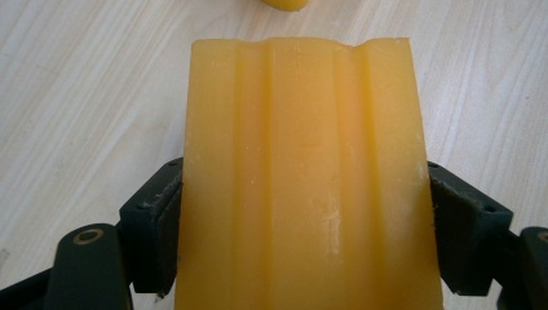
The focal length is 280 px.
The depth of the yellow-orange ribbed block located at column 304, row 129 is 79 mm.
In this image, the depth of the point at column 246, row 270 is roughly 72 mm.
Depth-wise, the point at column 48, row 52 exceeds the point at column 361, row 215 by 109 mm.
